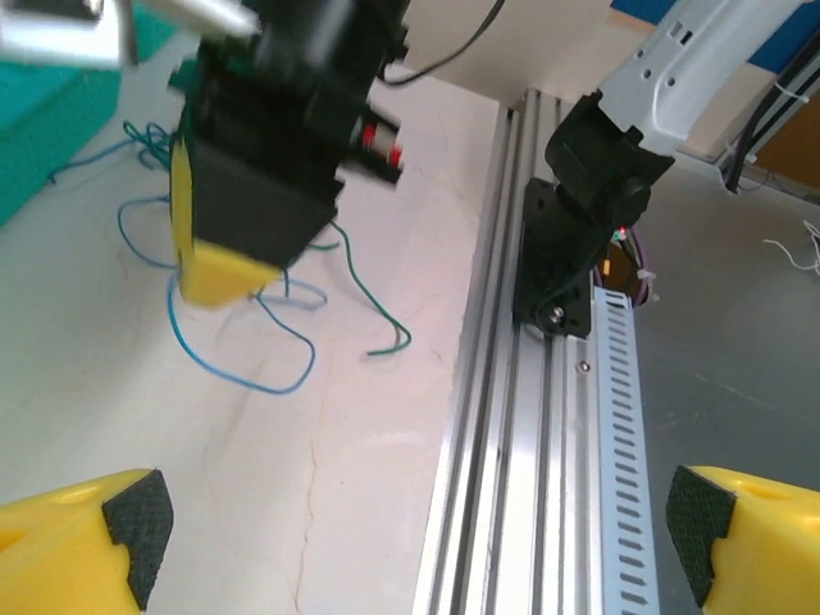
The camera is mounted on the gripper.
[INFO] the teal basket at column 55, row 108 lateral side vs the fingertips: left
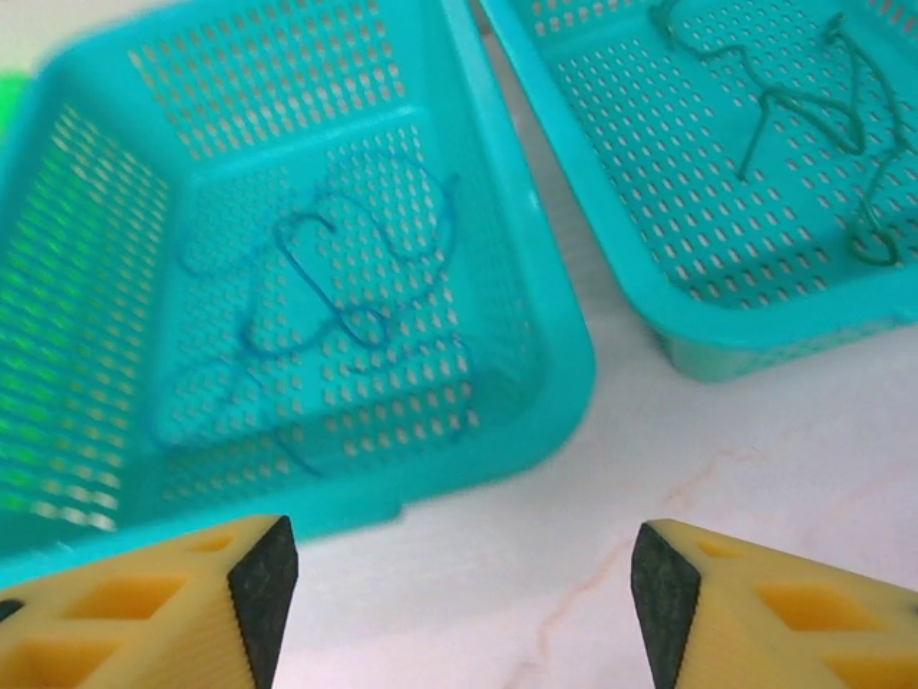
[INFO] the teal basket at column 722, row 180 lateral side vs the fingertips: right
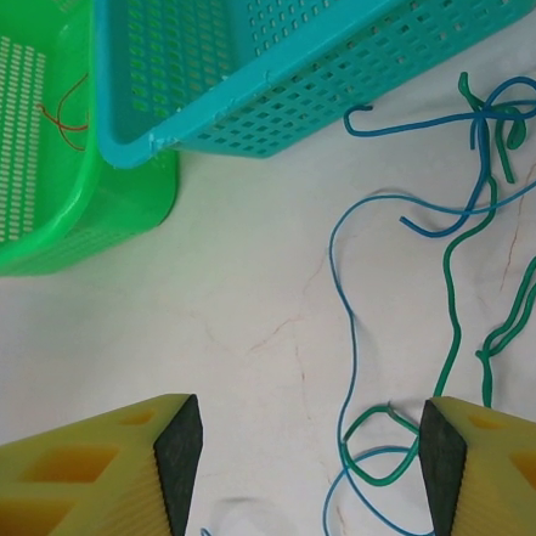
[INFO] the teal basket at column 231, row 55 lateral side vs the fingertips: left
